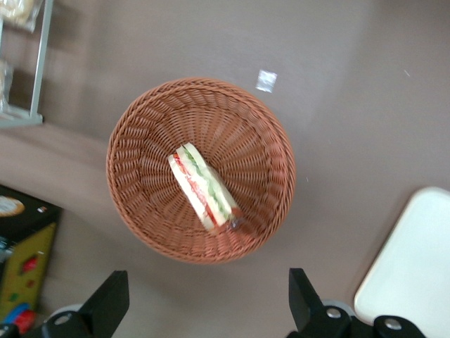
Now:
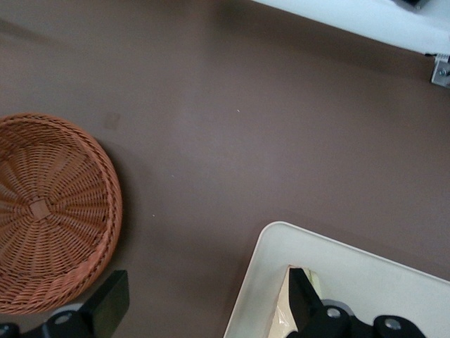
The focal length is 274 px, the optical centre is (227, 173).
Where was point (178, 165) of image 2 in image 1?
[336, 130]
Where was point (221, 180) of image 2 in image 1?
[378, 147]
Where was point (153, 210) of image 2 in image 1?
[308, 174]
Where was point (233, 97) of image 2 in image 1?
[404, 56]
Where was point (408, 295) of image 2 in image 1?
out of view
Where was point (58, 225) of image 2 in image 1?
hidden
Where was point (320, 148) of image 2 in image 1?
out of view
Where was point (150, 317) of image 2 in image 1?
[299, 264]
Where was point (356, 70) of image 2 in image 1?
out of view
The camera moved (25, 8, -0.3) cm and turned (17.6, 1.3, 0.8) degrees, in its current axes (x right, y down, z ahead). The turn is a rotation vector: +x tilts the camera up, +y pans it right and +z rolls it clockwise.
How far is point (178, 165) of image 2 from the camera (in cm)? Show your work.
In image 1: (336, 130)
Lens distortion: small
Without the rotation = (336, 130) rotated by (-17.6, -1.3, -0.8) degrees = (329, 213)
Shift in x = 329 - 178 = 151 px
Pixels from centre = 329 - 227 = 102 px
Depth = (focal length × move right - pixels from centre × move ahead) / shift = (274 × 25 - 102 × (-0.3)) / 151 = (6850 - (-30.6)) / 151 = 6880.6 / 151 = 45.6 cm
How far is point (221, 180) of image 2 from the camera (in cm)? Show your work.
In image 1: (378, 147)
Lens distortion: small
Without the rotation = (378, 147) rotated by (-17.6, -1.3, -0.8) degrees = (373, 230)
Shift in x = 373 - 221 = 152 px
Pixels from centre = 373 - 227 = 146 px
Depth = (focal length × move right - pixels from centre × move ahead) / shift = (274 × 25 - 146 × (-0.3)) / 152 = (6850 - (-43.8)) / 152 = 6893.8 / 152 = 45.4 cm
